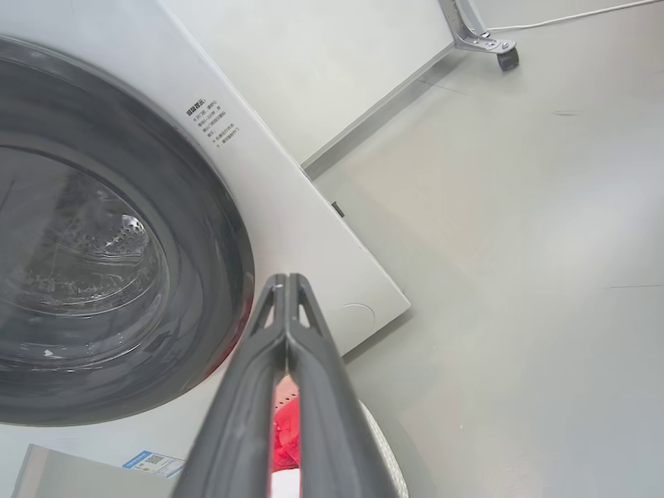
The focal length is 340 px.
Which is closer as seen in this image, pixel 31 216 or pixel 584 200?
pixel 31 216

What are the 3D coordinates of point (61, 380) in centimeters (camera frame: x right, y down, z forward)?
(-38.1, 18.4, 42.3)

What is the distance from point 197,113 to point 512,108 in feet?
2.461

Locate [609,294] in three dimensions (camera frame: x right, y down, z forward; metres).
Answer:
(0.373, 0.061, 0.476)

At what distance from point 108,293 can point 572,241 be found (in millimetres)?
691

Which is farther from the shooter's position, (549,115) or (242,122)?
(549,115)

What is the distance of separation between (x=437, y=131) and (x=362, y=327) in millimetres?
608

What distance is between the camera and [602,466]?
36.6 cm

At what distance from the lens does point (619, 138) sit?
0.615 m

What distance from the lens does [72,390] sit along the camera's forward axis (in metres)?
0.428

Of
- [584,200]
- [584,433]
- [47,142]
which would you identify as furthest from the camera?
[584,200]

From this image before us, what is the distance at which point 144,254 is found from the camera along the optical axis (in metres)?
0.412

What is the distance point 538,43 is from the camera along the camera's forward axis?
3.018ft

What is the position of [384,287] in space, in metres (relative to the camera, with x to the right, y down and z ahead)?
(0.085, 0.063, 0.560)

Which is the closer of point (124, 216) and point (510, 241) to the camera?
point (124, 216)

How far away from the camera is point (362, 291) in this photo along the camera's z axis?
0.545 meters

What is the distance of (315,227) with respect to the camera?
0.459m

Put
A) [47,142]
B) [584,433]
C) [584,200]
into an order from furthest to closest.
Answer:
1. [584,200]
2. [584,433]
3. [47,142]

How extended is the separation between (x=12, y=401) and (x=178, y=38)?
51.2 centimetres

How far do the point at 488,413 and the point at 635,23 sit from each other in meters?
0.865

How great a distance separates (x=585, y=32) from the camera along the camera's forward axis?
836mm

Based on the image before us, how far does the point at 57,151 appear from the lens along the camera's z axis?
0.306 m

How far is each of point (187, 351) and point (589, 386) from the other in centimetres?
52.0
